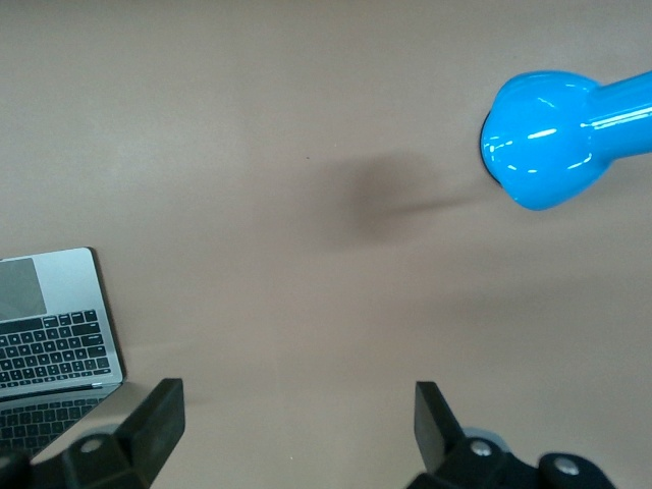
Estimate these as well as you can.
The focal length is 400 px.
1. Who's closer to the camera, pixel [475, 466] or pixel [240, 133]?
pixel [475, 466]
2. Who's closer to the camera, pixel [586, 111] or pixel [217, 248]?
pixel [586, 111]
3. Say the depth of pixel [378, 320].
~587 mm
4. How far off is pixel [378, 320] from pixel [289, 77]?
~365 mm
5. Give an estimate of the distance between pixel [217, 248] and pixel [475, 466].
~513 mm
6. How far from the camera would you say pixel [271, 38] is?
~522 mm
